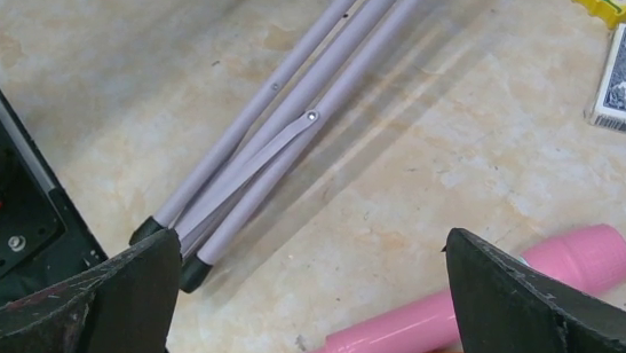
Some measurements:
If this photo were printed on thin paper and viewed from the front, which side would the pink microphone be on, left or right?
Right.
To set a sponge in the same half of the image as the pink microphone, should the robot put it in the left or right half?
Right.
